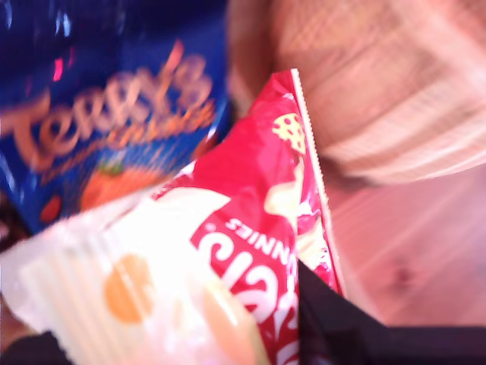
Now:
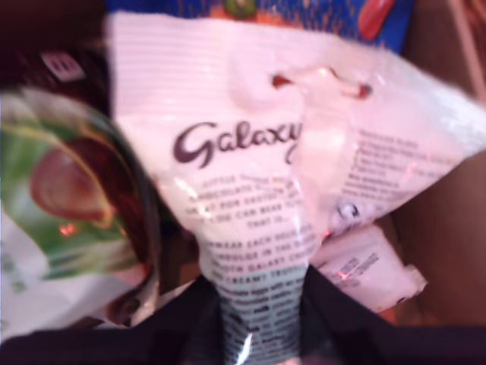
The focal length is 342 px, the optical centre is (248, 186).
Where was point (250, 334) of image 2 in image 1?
out of view
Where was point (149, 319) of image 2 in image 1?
on the gripper
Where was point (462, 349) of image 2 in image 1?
on the gripper
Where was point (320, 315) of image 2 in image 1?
on the gripper
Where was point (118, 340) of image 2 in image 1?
on the gripper
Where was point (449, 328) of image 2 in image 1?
on the gripper
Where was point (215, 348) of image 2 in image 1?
on the gripper
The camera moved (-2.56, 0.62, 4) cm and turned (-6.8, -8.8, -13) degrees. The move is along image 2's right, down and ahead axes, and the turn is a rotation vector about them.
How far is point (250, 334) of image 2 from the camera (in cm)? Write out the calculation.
In image 1: out of view, so can't triangulate
Depth ≈ 9.5 cm
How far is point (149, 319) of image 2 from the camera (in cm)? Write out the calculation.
In image 1: it moves with the camera, so can't triangulate
Depth ≈ 8.4 cm
